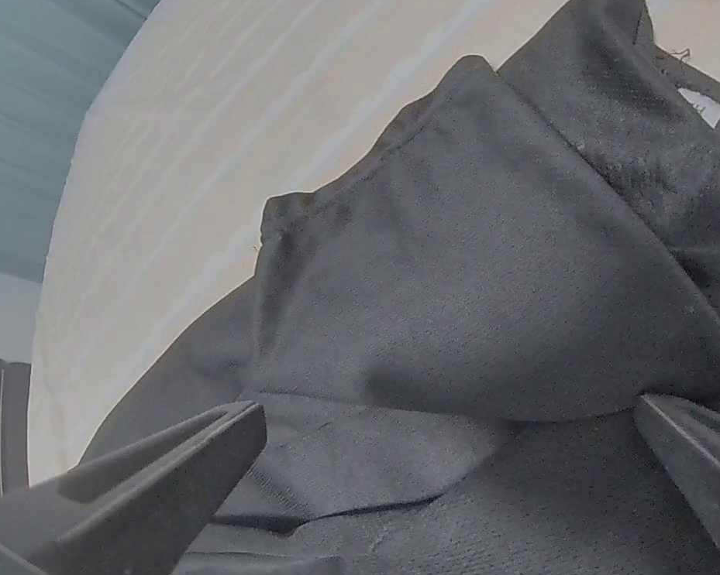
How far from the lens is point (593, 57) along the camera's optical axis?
107mm

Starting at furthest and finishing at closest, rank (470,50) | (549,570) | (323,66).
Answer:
1. (323,66)
2. (470,50)
3. (549,570)

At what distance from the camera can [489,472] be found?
11.5cm

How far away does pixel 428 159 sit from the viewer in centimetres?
15.5

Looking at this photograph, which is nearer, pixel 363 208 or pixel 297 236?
pixel 363 208

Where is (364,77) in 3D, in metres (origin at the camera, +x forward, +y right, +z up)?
(0.208, 0.000, 0.117)

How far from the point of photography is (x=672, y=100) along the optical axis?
87 mm

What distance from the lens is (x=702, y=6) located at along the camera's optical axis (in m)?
0.09

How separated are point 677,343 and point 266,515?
0.18 meters

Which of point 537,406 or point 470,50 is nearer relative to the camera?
point 537,406

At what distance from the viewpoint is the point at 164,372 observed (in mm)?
272

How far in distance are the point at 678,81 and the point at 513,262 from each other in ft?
0.28

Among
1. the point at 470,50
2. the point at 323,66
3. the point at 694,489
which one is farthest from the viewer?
the point at 323,66

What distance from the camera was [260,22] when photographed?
1.094ft

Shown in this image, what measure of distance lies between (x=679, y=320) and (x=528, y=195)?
0.06 metres

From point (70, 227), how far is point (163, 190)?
0.52m

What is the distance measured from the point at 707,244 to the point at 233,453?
0.423ft

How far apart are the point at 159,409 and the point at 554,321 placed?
0.841ft

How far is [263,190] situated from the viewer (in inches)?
9.71

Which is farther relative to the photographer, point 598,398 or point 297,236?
point 297,236

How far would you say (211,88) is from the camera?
14.30 inches

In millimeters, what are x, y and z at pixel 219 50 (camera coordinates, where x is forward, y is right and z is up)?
(385, -163, 248)

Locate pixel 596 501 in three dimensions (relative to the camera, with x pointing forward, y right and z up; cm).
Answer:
(8.8, 5.7, -5.8)
